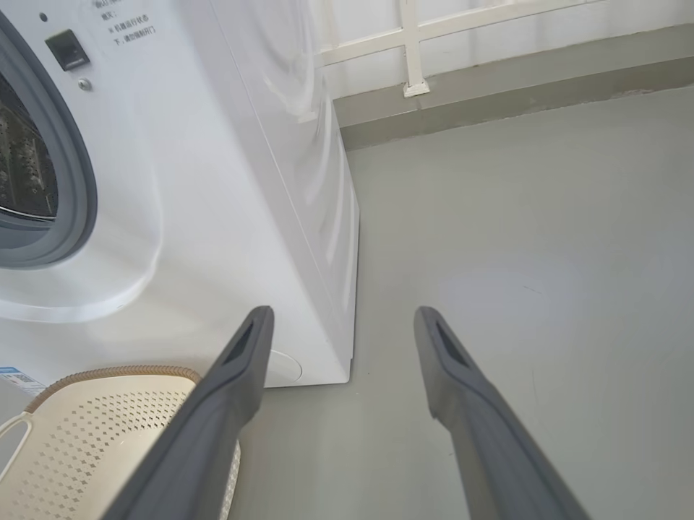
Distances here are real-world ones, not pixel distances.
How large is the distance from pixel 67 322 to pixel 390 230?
0.543m

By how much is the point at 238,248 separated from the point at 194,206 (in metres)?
0.051

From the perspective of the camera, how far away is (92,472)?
0.475 metres

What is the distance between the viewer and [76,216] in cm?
31.2

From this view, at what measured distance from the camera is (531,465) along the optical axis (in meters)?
0.058

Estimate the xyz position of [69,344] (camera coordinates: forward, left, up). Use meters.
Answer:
(0.438, 0.359, -0.109)

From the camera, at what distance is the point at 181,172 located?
0.258m

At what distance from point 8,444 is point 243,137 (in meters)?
0.484

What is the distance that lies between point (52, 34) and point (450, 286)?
543mm

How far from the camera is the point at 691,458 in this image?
0.344 meters

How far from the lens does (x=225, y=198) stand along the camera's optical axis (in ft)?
0.887

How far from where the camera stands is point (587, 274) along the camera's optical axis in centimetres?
53.2

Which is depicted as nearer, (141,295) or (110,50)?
(110,50)

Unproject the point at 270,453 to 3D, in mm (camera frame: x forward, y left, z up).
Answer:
(447, 97, -246)

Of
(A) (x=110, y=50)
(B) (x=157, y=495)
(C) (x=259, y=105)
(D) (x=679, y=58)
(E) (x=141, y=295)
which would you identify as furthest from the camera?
(D) (x=679, y=58)

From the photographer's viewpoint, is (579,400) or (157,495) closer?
(157,495)

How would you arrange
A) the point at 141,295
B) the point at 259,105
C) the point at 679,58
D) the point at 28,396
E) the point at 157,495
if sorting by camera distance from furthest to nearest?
the point at 679,58
the point at 28,396
the point at 141,295
the point at 259,105
the point at 157,495

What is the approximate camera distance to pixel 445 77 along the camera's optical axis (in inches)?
41.05

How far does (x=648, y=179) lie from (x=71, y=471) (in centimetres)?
103.2

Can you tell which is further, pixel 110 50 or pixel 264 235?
pixel 264 235

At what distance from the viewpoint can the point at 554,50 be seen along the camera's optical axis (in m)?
1.009

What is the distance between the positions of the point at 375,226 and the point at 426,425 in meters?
0.414

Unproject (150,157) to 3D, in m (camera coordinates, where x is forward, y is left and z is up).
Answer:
(0.255, 0.145, 0.076)
